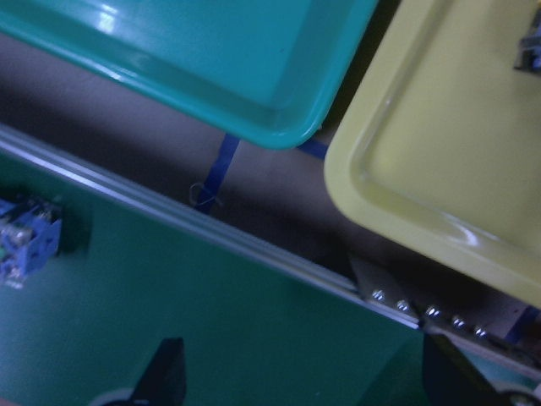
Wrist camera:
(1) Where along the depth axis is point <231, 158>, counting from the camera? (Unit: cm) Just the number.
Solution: 25.5
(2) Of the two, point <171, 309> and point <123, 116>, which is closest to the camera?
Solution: point <171, 309>
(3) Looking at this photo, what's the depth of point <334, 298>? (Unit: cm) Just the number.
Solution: 20.0
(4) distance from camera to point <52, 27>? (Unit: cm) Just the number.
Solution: 22.6
